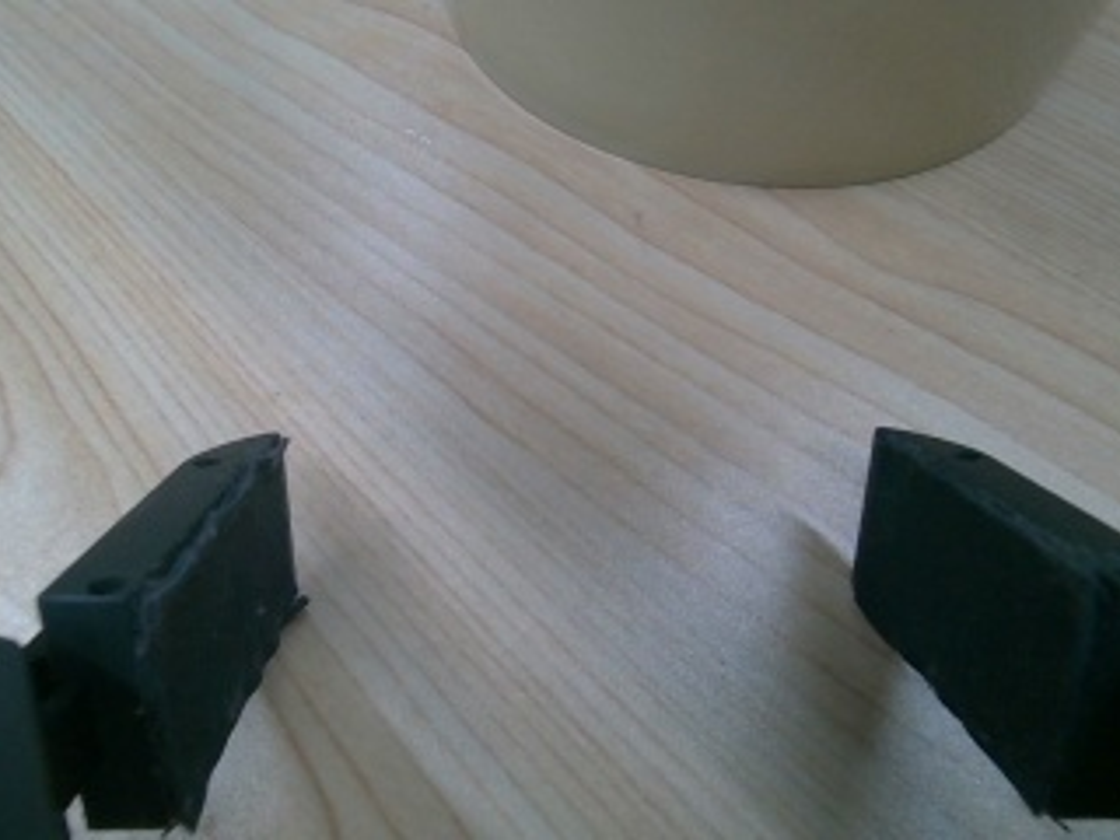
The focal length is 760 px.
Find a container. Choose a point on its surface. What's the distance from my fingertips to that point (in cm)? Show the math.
Where the fingertips would meet: pixel (569, 464), depth ≈ 11.2 cm
Container: pixel (768, 82), depth ≈ 12.1 cm
Forward = object depth - fingertip depth = 12.1 - 11.2 = 0.9 cm
Right of the fingertips ≈ 3.2 cm
Down from the fingertips ≈ -6.0 cm
Total distance = sqrt(forward^2 + right^2 + down^2) = sqrt(0.9^2 + 3.2^2 + (-6.0)^2) = 6.9 cm
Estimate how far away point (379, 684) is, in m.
0.097
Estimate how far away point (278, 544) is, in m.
0.083
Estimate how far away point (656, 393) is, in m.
0.118
